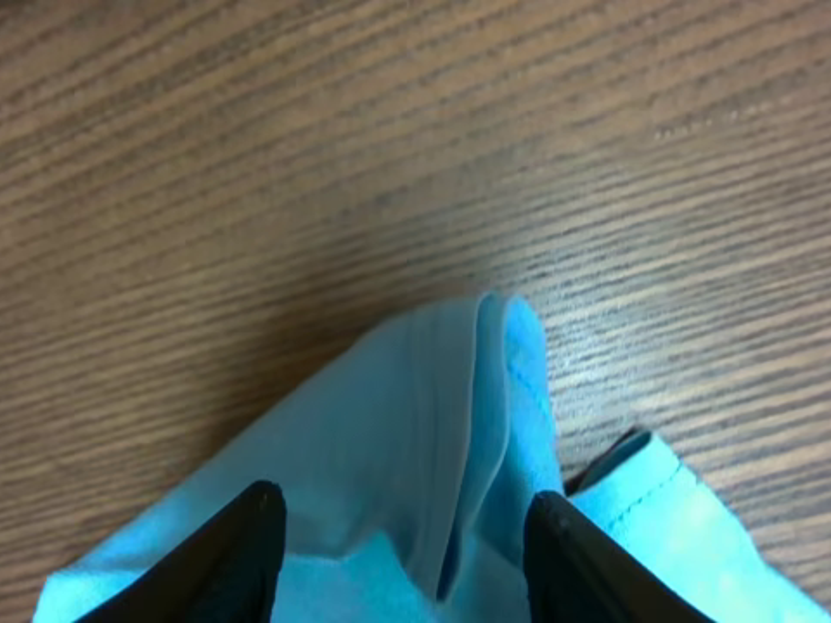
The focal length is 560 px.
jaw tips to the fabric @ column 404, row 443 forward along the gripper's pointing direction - 1in
